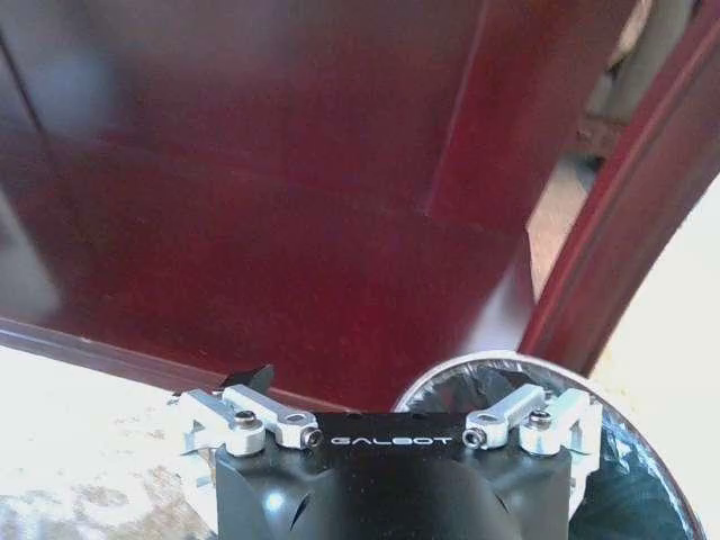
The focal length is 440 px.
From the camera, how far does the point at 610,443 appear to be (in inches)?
14.25

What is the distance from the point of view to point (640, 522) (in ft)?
1.13

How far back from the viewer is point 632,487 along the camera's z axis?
0.35 meters

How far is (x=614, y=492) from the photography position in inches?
14.34
